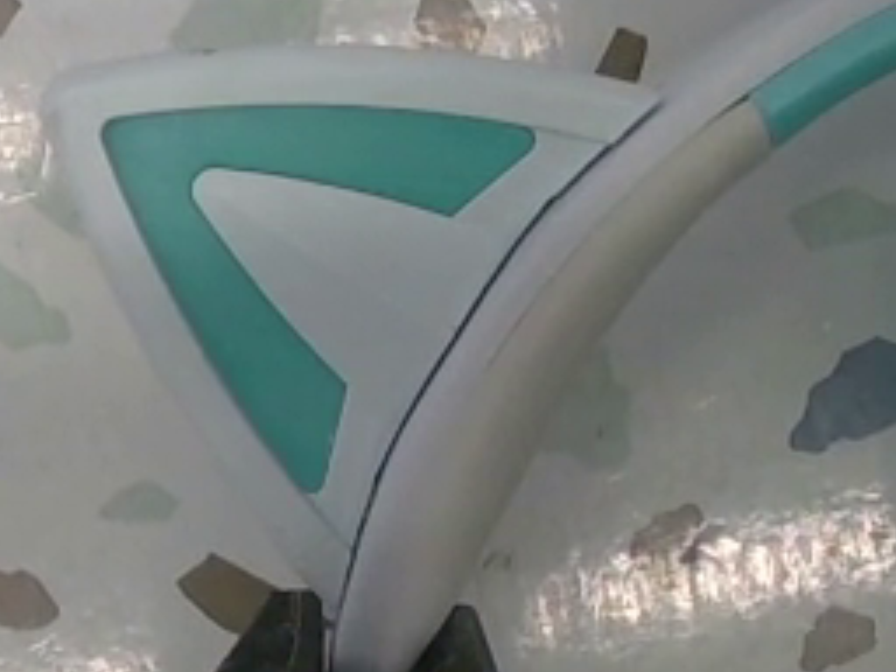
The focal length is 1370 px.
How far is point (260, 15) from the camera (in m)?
0.16
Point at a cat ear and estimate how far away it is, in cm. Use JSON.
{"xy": [253, 204], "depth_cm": 11.8}
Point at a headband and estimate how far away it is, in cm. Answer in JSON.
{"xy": [708, 152], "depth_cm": 11.3}
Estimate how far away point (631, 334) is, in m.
0.16
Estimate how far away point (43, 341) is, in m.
0.16
